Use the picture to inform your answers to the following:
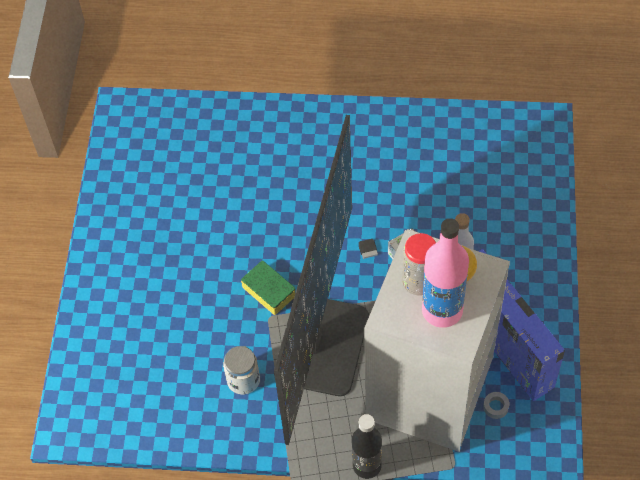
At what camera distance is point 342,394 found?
2.91 m

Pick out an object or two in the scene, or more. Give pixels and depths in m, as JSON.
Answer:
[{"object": "sponge", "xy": [268, 287], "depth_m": 3.015}, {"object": "monitor", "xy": [310, 301], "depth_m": 2.660}]

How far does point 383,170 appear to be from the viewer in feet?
10.52

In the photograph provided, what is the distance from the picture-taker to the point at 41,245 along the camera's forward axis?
409.6 centimetres

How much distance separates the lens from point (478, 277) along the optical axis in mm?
2574

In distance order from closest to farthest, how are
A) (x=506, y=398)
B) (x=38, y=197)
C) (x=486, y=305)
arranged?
(x=486, y=305) → (x=506, y=398) → (x=38, y=197)

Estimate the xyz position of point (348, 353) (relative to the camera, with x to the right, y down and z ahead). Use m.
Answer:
(0.061, 0.245, 2.959)

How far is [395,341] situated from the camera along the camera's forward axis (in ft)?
8.26

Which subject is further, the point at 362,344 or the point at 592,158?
the point at 592,158

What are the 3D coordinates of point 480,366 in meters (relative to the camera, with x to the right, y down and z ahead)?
(0.326, 0.257, 2.785)

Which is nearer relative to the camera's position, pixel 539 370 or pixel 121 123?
pixel 539 370

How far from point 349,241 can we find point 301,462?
1.773 ft

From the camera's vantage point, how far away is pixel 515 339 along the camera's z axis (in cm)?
280.6

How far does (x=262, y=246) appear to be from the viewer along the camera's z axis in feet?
10.22

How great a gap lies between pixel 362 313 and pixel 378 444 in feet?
1.27

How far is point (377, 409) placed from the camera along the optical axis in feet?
9.26

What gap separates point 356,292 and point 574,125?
1472mm

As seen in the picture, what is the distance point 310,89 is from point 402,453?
177.4cm
